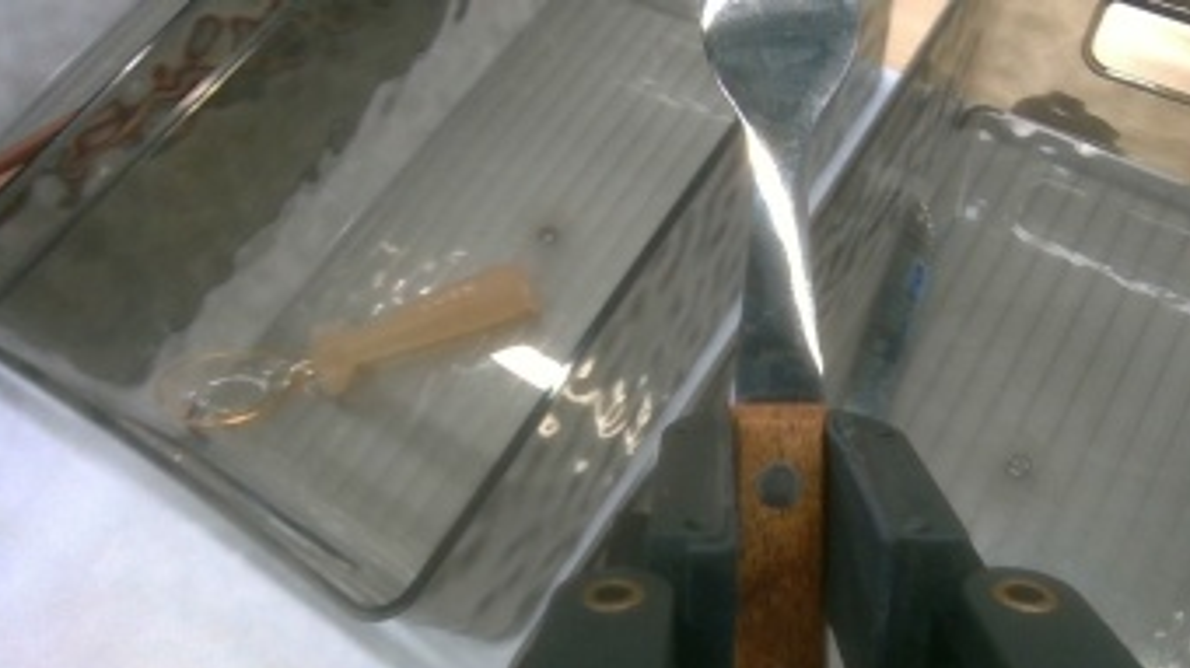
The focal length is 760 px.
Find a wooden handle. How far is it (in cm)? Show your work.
Pixel: (491, 299)
Edge pixels: (315, 367), (526, 281)
Span in the image = √((526 - 315)² + (367 - 281)²) = 228 px
Real span ≈ 7.9 cm
Depth = focal length × real span / span in the image = 760 × 7.9 / 228 = 26.3 cm
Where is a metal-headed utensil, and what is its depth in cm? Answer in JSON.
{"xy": [778, 43], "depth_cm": 9.7}
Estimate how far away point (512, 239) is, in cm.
28.4
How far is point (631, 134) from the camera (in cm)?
29.7
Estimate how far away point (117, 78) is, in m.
0.228
